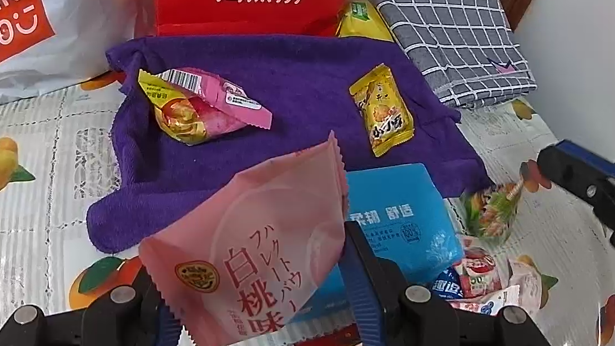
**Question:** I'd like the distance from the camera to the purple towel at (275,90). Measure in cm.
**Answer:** 37.0

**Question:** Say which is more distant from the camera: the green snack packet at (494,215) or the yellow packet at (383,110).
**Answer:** yellow packet

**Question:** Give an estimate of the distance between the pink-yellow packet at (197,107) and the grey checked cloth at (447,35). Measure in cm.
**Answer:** 41.0

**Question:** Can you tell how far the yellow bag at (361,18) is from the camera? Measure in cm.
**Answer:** 43.3

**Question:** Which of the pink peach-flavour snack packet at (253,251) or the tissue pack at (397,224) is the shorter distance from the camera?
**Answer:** pink peach-flavour snack packet

